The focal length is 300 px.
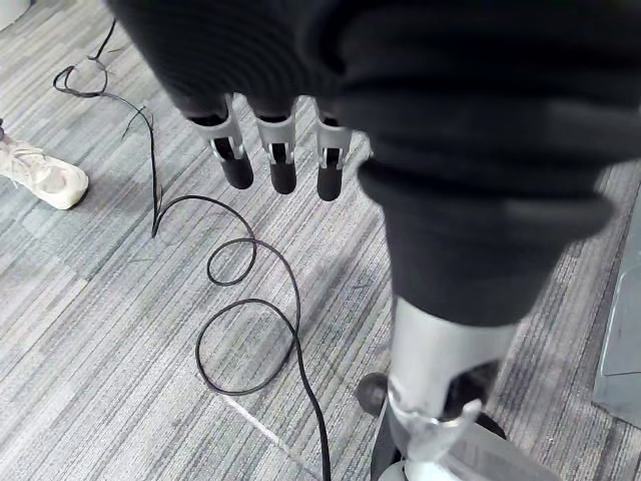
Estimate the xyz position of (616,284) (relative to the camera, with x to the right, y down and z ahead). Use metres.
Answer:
(0.427, 0.048, 0.443)

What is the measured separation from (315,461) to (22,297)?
0.61 m

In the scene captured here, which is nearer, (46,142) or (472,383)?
(472,383)

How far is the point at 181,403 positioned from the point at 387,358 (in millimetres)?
326

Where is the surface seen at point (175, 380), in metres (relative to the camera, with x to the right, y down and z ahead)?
(-0.239, 0.205, 0.484)

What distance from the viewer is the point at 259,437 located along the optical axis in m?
0.45

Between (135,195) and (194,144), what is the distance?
6.47 inches

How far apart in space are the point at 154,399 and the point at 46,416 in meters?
0.18

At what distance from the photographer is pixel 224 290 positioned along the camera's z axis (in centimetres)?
53.1

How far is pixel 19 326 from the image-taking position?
0.55 metres

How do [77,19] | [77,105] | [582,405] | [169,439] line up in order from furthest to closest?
[77,19], [77,105], [169,439], [582,405]

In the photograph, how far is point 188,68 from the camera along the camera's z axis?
0.201 feet

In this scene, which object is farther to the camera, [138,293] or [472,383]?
[138,293]

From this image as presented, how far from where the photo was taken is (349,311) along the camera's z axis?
505 mm

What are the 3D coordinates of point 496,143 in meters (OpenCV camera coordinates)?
(0.022, -0.014, 0.040)

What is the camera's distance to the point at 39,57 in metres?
0.90

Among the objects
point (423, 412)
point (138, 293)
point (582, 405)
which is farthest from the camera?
point (138, 293)

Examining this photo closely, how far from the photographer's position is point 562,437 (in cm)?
37.8

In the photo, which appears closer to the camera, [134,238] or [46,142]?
[134,238]

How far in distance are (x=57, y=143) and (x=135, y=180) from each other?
0.28 metres

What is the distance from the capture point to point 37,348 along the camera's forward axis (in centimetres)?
52.7

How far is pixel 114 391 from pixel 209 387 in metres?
0.15

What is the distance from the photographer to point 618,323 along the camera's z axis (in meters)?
0.41
